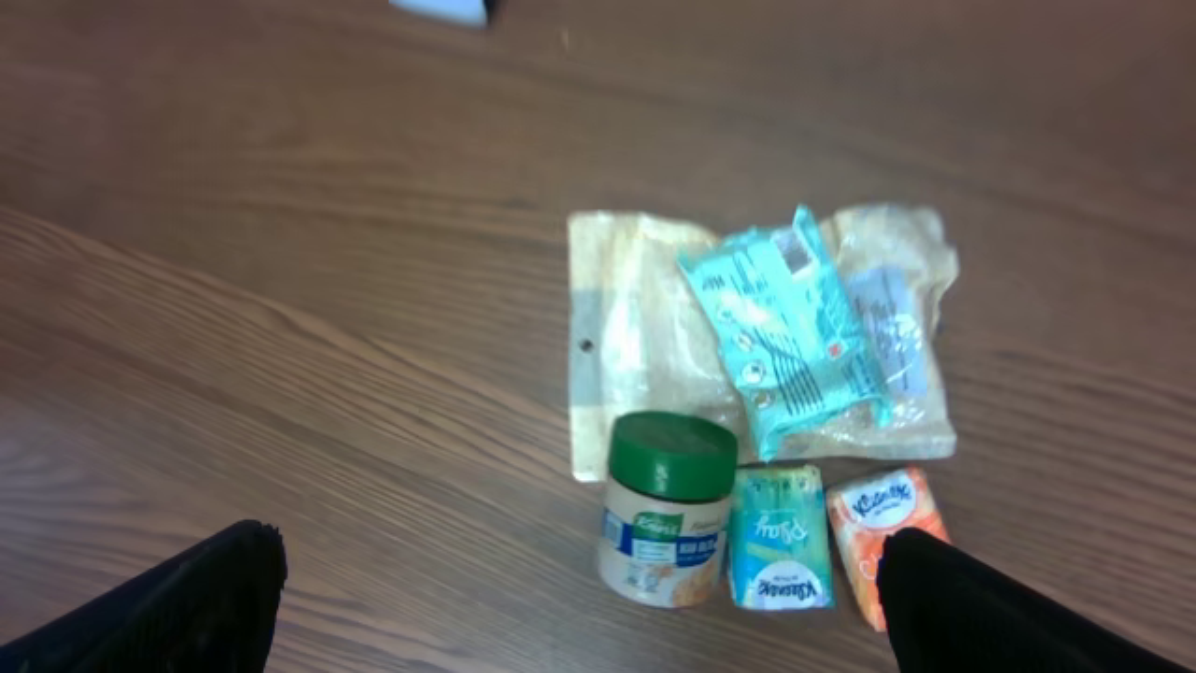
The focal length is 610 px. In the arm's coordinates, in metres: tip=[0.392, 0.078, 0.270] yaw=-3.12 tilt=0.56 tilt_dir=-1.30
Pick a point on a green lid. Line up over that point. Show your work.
Green lid: pixel (675, 451)
Going straight down, the gripper lands at: (657, 453)
Offset right in the image: about 0.009 m
Offset up in the image: about 0.001 m
Image right, in the arm's axes = (cos(yaw), sin(yaw)) = (cos(-3.12), sin(-3.12)) = (-1.000, -0.022)
Image up, in the arm's axes = (-sin(yaw), cos(yaw)) = (0.022, -1.000)
Move = offset right * image right + offset up * image up = 0.009 * (-1.000, -0.022) + 0.001 * (0.022, -1.000) = (-0.009, -0.001) m
Target = tip + move = (0.392, 0.078) + (-0.009, -0.001) = (0.383, 0.077) m
Distance to move = sqrt((-0.009)^2 + (-0.001)^2) = 0.009 m
Lined up before moving (within 0.02 m)? 0.009 < 0.02, so yes
